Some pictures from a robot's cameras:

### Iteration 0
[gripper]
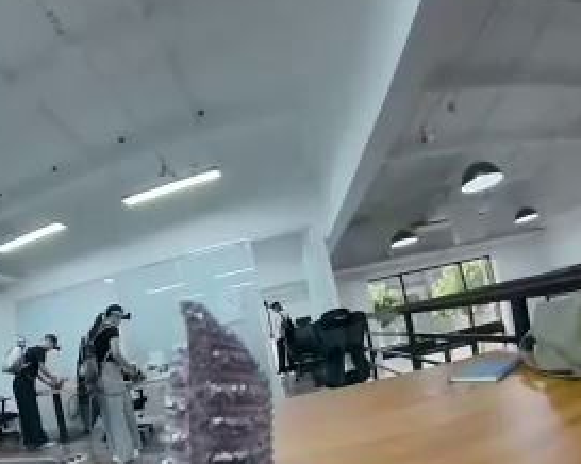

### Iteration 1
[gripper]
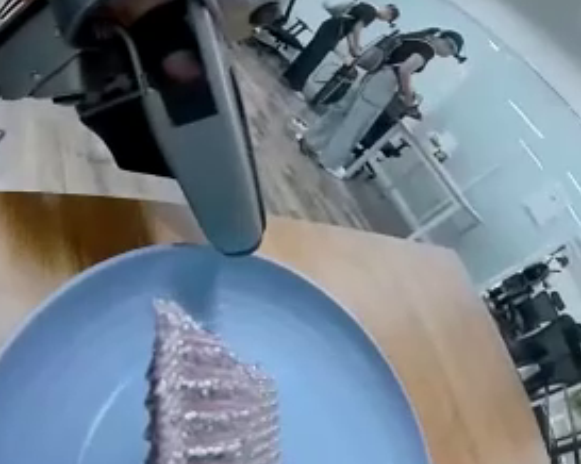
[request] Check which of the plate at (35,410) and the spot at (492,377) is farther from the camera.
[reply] The spot at (492,377), by depth.
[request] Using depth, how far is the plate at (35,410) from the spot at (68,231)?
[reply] Somewhere around 0.10 meters.
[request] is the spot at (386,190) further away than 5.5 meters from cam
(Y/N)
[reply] N
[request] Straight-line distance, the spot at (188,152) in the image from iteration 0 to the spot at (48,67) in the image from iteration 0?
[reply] Close to 2.16 meters.
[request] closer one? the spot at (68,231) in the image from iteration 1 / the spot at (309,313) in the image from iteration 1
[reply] The spot at (68,231) in the image from iteration 1, by the look of it.
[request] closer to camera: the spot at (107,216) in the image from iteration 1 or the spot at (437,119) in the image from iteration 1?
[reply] It looks like the spot at (107,216) in the image from iteration 1 is nearer.
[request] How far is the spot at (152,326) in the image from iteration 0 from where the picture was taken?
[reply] Approximately 4.05 meters.
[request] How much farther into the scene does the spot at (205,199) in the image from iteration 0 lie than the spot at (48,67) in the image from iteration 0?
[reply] Around 2.20 meters, I think.
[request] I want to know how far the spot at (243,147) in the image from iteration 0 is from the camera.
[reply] It's about 4.69 meters away.
